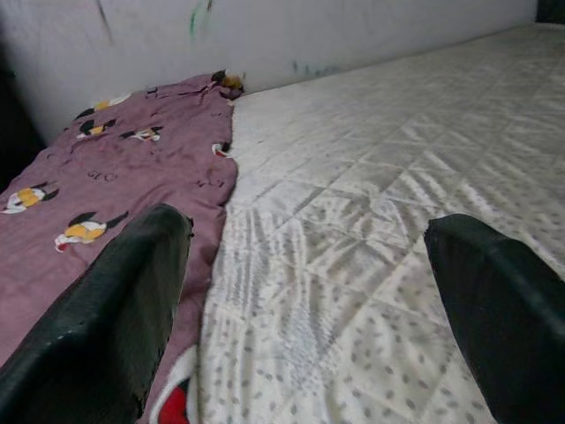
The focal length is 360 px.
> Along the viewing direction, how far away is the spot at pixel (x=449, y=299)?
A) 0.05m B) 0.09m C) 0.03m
B
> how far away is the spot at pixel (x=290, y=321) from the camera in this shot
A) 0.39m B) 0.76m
A
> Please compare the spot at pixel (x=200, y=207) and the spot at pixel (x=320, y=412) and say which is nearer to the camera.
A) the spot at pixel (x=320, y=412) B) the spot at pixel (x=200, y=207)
A
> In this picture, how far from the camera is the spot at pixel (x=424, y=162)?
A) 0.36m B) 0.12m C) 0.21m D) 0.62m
D
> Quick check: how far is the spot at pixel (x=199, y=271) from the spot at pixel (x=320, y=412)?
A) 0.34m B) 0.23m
B
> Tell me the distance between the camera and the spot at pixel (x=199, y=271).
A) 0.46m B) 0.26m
A
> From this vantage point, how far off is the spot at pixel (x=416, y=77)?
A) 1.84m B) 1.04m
B
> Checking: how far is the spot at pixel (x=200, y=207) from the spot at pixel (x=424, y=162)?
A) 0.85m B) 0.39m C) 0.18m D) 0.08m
B
